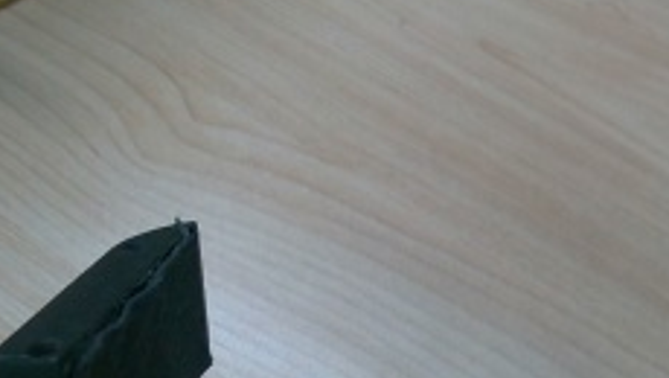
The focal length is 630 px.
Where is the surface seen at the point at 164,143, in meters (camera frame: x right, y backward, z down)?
(-0.064, -0.252, -0.017)

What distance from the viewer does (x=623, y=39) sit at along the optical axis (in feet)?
0.923

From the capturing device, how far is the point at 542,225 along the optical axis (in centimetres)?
22.9

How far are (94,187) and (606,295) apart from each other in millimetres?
189

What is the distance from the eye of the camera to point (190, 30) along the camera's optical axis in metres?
0.286

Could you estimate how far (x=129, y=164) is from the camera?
0.810 ft

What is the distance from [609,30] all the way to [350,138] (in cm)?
13.6

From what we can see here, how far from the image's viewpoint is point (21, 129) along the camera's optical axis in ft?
0.845

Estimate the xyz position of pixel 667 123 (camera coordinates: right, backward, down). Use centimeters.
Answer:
(14.1, -25.4, -2.8)

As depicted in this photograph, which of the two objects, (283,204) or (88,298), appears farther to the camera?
(283,204)

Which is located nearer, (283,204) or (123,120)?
(283,204)

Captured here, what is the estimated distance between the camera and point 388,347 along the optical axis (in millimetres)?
204

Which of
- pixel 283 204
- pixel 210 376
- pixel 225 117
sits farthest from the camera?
pixel 225 117

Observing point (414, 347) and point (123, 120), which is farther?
point (123, 120)

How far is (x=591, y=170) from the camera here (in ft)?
0.794

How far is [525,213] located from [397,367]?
77 mm

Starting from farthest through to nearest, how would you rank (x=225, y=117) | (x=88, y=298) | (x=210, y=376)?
(x=225, y=117)
(x=210, y=376)
(x=88, y=298)

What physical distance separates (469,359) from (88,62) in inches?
7.71

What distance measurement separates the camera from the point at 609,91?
0.866 ft

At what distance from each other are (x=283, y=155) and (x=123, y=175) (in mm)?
59

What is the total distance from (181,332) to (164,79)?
7.79 inches

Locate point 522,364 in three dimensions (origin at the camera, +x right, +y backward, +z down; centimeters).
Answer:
(6.1, -20.0, 5.8)

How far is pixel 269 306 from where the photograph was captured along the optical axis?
214mm
